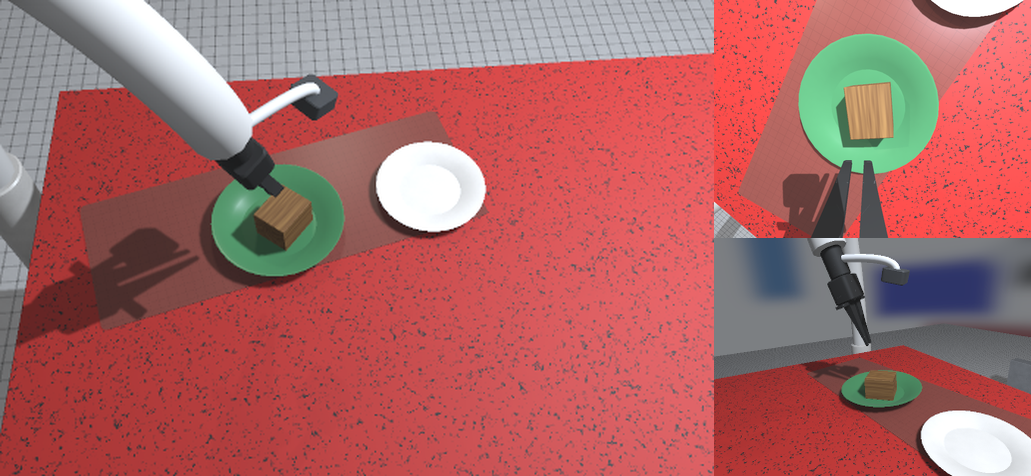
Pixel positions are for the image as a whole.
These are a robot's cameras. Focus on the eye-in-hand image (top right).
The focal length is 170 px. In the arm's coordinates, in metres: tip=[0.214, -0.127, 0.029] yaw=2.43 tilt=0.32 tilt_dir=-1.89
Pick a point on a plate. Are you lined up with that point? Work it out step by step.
Plate: at (863, 69)
Going straight down, the gripper lands at: (870, 132)
Error right in the image ≈ -0.018 m
Error up in the image ≈ 0.076 m
Image right, in the arm's axes = (cos(yaw), sin(yaw)) = (cos(2.43), sin(2.43)) = (-0.757, 0.653)
Image up, in the arm's axes = (-sin(yaw), cos(yaw)) = (-0.653, -0.757)
Move = error right × image right + error up × image up = -0.018 × (-0.757, 0.653) + 0.076 × (-0.653, -0.757) = (-0.036, -0.069) m
New position = tip + move = (0.214, -0.127) + (-0.036, -0.069) = (0.178, -0.196) m
Distance to move = √((-0.036)² + (-0.069)²) = 0.078 m
Lined up (within 0.02 m)? 0.078 ≥ 0.02, so no
